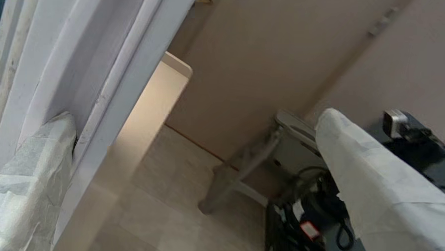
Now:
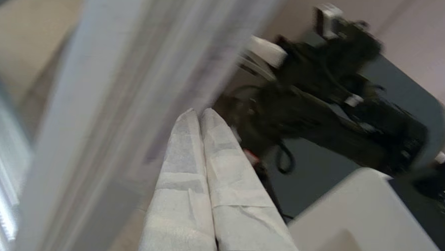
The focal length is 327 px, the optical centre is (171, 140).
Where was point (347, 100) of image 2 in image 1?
hidden
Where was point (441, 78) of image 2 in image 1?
out of view
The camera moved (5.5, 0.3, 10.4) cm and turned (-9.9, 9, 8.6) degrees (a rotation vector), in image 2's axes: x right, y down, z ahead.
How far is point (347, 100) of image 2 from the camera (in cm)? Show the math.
In image 1: hidden, so can't triangulate
Depth by eye ≈ 55.6 cm
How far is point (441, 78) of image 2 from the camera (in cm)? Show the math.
In image 1: out of view, so can't triangulate
Depth by eye ≈ 181.8 cm
